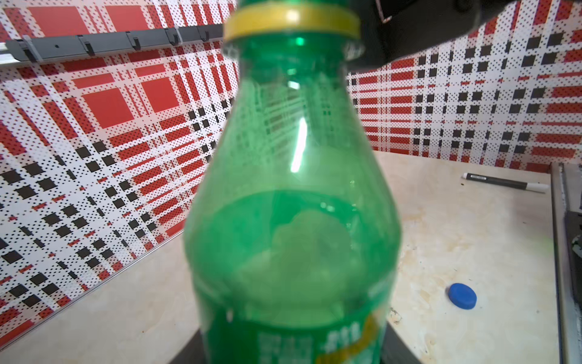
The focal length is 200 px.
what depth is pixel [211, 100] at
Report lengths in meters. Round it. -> 0.63 m
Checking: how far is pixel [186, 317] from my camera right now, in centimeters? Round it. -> 38 cm
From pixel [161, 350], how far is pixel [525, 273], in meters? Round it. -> 0.60 m
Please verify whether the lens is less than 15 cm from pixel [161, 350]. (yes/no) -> no
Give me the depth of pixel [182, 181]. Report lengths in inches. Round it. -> 25 in
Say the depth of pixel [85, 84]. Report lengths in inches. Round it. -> 17 in
